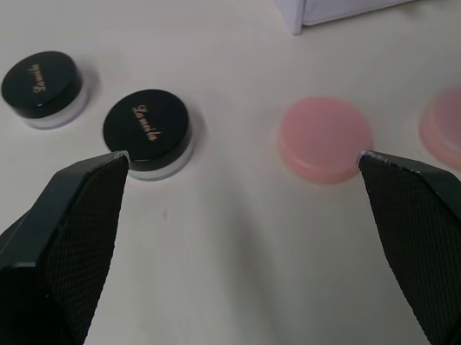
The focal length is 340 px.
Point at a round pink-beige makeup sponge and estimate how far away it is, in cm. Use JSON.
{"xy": [322, 154], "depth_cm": 19.2}
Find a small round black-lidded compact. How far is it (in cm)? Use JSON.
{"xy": [146, 125], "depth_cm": 19.8}
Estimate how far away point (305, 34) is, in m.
0.263
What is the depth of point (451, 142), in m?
0.190
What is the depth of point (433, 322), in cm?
6.6
